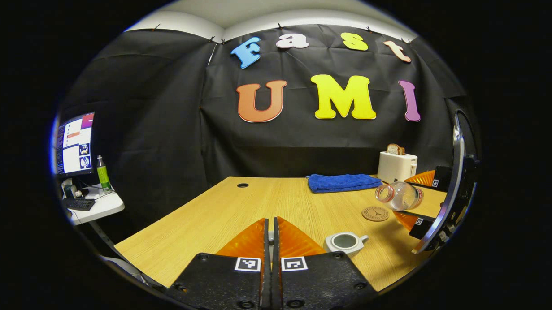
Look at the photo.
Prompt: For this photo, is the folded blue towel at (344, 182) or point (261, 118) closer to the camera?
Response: folded blue towel at (344, 182)

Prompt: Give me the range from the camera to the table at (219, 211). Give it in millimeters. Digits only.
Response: 378

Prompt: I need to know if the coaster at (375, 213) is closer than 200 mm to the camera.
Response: No

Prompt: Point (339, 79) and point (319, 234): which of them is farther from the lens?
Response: point (339, 79)

